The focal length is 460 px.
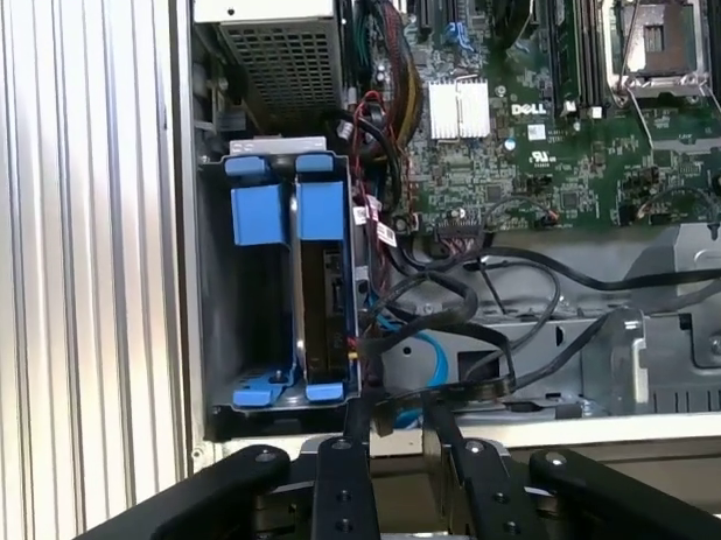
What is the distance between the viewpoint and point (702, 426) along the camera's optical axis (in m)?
0.20

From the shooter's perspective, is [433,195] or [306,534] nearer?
[306,534]

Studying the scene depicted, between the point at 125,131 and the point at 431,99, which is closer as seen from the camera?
the point at 431,99

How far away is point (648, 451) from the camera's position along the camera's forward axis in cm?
19.7

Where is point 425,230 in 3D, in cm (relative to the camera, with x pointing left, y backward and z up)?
(-4.9, -34.9, 3.0)

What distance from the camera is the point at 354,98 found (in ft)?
1.15

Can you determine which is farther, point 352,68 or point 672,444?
point 352,68

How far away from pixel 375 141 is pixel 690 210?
0.828 feet

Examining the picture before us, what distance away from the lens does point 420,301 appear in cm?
35.7

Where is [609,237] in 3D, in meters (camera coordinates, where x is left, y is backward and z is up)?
(-0.198, -0.366, 0.026)

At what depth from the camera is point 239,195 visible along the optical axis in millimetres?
210

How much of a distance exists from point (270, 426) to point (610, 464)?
0.15m

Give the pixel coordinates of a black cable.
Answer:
[471, 299]

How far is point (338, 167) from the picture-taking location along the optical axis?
214 millimetres

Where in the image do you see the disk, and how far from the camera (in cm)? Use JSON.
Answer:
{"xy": [324, 301], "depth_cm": 21.5}

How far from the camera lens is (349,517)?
0.08 meters

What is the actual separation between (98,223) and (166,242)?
56 millimetres

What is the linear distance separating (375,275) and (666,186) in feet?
0.81

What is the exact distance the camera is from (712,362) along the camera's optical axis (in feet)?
0.88
